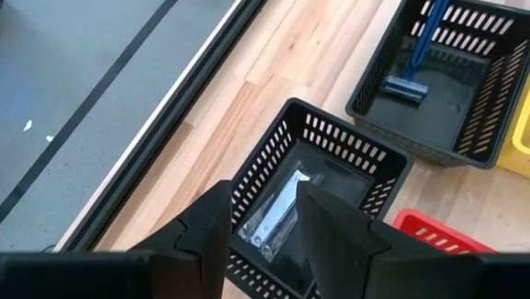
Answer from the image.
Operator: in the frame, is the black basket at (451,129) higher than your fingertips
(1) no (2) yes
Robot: (2) yes
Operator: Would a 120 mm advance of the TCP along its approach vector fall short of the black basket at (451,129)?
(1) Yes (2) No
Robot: (1) Yes
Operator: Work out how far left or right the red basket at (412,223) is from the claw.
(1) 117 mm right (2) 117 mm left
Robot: (1) 117 mm right
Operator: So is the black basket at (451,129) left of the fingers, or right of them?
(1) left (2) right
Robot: (2) right
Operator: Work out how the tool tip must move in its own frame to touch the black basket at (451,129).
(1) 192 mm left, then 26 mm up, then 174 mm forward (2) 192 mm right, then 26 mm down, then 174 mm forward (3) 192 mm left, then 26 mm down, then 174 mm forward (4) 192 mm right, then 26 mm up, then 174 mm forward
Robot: (2) 192 mm right, then 26 mm down, then 174 mm forward
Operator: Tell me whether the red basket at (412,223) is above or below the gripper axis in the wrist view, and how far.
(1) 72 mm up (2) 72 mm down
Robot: (2) 72 mm down
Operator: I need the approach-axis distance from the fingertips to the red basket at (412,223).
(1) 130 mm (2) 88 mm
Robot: (2) 88 mm
